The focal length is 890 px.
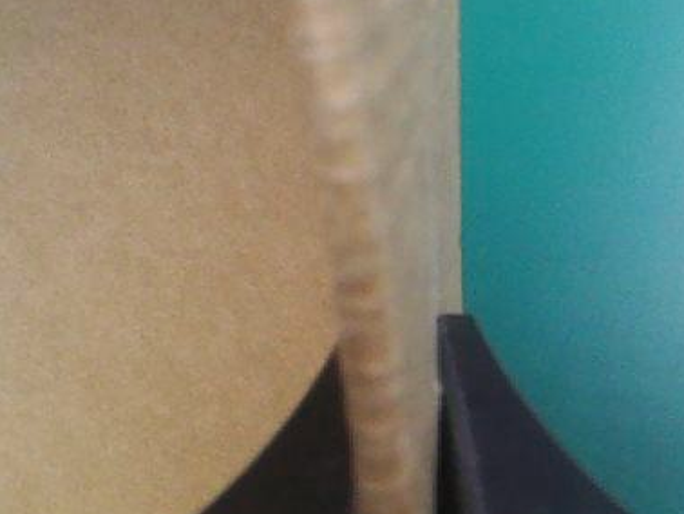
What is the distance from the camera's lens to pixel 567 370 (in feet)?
1.421

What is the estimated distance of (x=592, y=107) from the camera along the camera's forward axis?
462 mm

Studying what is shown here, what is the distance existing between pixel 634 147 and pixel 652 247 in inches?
2.11

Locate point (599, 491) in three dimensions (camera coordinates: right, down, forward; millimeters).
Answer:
(23, 20, 81)

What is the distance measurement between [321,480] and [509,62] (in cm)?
44.4

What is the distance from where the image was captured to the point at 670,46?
1.470 ft

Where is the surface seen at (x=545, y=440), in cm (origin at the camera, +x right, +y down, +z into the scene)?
(2.0, 1.8, 9.0)

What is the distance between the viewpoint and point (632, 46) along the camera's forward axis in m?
0.459

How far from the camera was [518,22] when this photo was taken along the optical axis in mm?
499

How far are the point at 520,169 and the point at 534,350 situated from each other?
3.83 inches

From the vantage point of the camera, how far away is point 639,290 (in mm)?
425

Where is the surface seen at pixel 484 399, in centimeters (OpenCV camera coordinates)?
(1.5, 1.5, 9.7)

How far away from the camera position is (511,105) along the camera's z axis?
487mm

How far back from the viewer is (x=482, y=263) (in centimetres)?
47.1

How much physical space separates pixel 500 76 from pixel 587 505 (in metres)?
0.441

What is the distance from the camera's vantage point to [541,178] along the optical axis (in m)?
0.467

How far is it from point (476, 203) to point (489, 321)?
0.065 meters

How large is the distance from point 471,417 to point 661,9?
16.58 inches
